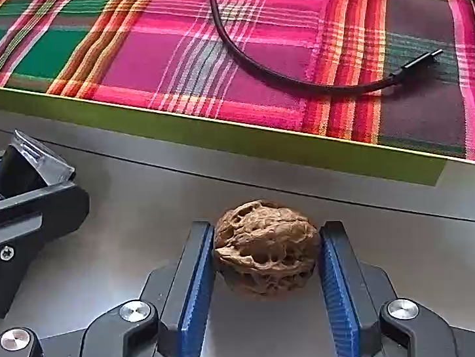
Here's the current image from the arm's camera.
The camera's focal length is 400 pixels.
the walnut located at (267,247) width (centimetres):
3
